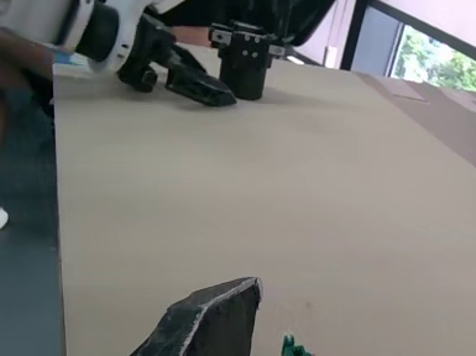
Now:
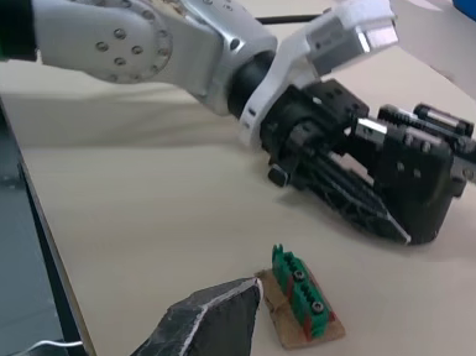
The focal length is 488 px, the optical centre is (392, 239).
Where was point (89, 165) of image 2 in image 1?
[119, 234]
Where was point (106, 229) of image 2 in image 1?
[119, 301]
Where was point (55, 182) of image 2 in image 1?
[81, 248]
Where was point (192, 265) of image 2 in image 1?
hidden
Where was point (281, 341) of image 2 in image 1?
out of view
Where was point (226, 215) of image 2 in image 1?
hidden
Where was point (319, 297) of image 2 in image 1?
out of view
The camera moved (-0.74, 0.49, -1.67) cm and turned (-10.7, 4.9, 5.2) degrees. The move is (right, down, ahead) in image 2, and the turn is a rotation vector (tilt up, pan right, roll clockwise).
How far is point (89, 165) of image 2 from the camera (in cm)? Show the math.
Match in image 1: (119, 234)
Lens distortion: too large to triangulate
Depth ≈ 26.9 cm
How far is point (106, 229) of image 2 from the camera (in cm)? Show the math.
Match in image 1: (119, 301)
Lens distortion: small
Without the rotation = (119, 301) rotated by (10.7, -4.9, -5.2) degrees = (68, 238)
Disparity in x = 68 - 106 = -38 px
Pixels from centre = 68 - 392 = -324 px
Depth = (focal length × move right - pixels from centre × move ahead) / disparity = (488 × (-0.74) - (-324) × (-1.67)) / (-38) = (-361.12 - 541.08) / (-38) = -902.2 / (-38) = 23.7 cm
